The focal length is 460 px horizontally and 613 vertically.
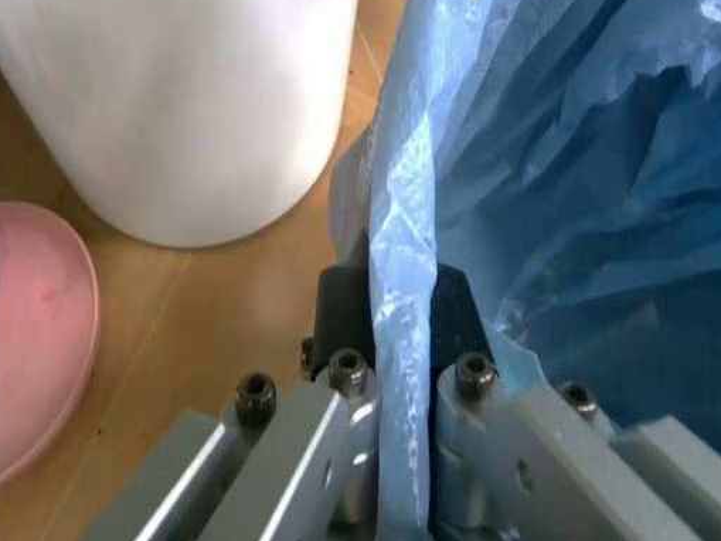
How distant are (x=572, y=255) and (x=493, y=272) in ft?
0.13

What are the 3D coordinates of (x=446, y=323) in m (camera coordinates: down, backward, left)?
(0.009, -0.110, -0.020)

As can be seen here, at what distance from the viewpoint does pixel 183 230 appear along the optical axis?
0.46 meters

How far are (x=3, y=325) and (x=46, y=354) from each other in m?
0.05

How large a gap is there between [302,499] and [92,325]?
425mm

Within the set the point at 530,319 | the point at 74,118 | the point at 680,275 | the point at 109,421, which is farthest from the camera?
the point at 109,421

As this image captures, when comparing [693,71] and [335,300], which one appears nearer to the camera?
[335,300]

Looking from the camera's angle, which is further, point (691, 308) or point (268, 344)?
point (268, 344)

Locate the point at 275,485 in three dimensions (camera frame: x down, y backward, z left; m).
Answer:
(0.024, -0.070, 0.013)

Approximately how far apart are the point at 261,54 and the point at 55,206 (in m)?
0.30

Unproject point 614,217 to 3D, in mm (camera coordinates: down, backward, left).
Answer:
(-19, -220, -120)

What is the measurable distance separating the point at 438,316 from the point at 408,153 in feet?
0.10

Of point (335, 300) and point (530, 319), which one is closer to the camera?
point (335, 300)

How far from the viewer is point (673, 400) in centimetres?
22.8

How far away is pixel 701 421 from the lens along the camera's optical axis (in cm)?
22.1

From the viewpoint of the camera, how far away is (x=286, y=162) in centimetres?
45.2

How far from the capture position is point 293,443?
0.251 feet

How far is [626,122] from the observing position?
0.19m

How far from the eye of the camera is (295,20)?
326 millimetres

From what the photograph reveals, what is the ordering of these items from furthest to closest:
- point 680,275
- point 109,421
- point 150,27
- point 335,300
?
point 109,421
point 150,27
point 680,275
point 335,300

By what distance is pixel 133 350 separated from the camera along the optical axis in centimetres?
44.2

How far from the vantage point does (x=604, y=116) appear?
19.3cm

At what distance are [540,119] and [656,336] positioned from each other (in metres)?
0.11
